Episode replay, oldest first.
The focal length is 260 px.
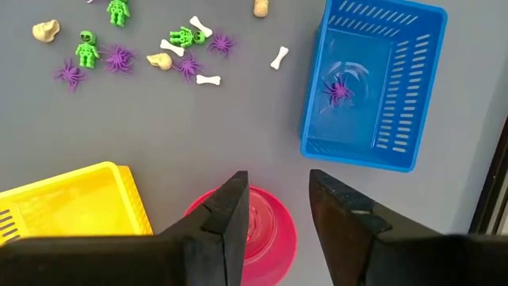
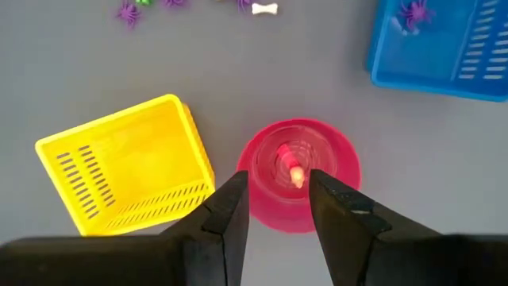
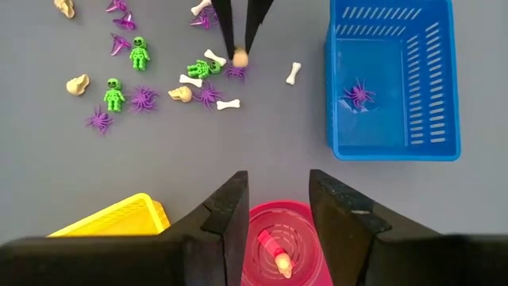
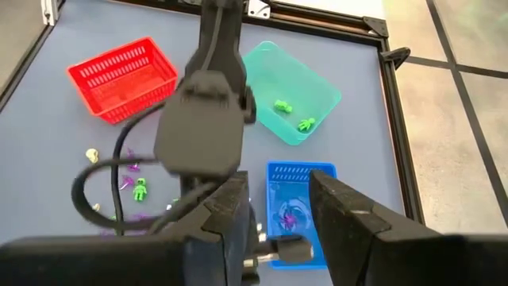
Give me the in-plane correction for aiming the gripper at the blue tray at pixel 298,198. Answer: right: 6.5 centimetres; down: 18.8 centimetres
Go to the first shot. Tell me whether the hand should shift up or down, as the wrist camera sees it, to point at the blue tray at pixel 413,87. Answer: up
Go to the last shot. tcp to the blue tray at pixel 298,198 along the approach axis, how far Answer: 28.2 centimetres
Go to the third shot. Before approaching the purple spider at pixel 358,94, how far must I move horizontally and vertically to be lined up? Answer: right: 10.4 centimetres; up: 0.6 centimetres
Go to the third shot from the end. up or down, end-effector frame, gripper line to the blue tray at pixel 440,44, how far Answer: up: 5.7 centimetres
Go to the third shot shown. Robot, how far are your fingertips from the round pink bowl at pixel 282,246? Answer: 18.4 centimetres
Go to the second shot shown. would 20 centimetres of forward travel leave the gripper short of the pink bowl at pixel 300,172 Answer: no
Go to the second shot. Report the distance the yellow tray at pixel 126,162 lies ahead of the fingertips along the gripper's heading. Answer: 17.6 centimetres
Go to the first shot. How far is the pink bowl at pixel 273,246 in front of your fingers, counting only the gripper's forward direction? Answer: 13.4 centimetres
